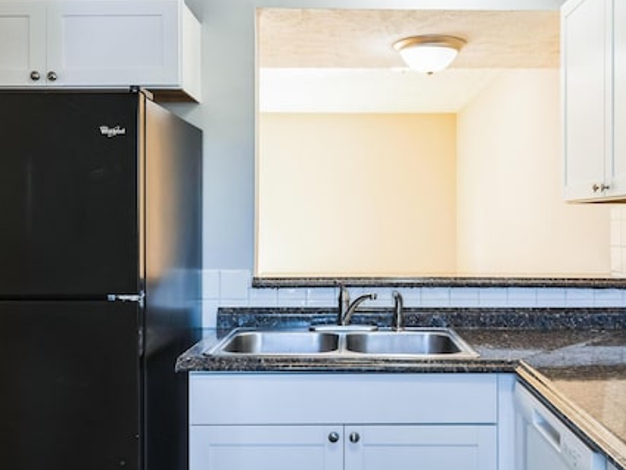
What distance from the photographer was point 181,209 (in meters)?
2.14

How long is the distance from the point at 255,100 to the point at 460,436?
1.41 m

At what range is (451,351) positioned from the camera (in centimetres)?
212

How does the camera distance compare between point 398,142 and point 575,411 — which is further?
point 398,142

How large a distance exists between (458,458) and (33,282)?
128 cm

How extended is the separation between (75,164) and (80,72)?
1.75 ft

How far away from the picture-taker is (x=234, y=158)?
241cm

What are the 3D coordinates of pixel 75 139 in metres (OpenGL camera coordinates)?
(-0.65, 0.26, -1.77)

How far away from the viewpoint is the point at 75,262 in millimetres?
1762

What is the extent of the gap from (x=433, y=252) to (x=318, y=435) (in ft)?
16.3

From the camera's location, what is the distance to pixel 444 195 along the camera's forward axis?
21.5 ft

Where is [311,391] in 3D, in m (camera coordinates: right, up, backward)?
(0.00, -0.45, -1.82)

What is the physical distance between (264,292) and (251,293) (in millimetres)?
50

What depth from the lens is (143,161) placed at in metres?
1.77

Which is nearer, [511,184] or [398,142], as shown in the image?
[511,184]

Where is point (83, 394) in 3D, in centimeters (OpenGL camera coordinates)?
(-62, -43, -176)

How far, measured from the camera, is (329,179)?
260 inches

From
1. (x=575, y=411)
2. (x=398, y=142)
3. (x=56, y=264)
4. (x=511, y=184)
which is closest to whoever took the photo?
(x=575, y=411)

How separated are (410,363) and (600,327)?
0.93m

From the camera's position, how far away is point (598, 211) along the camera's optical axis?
2.64m

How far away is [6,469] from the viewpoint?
1.78 m

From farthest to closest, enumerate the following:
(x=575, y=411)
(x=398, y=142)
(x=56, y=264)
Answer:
(x=398, y=142) → (x=56, y=264) → (x=575, y=411)

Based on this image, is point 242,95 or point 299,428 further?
point 242,95
